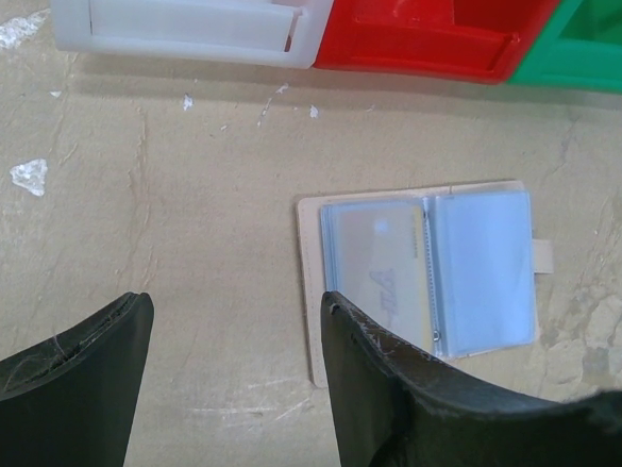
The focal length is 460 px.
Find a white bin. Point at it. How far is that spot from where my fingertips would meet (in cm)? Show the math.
Where the fingertips would meet: pixel (233, 303), depth ≈ 14.8 cm
White bin: pixel (242, 14), depth ≈ 20.2 cm
Ahead = object depth - fingertip depth = 20.2 - 14.8 = 5.4 cm
Right of the fingertips ≈ 0.1 cm
Down from the fingertips ≈ -11.8 cm
Total distance = √(ahead² + right² + down²) = √(5.4² + 0.1² + (-11.8)²) = 13.0 cm
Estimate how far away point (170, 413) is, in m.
0.228
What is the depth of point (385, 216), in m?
0.252
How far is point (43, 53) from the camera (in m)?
0.218
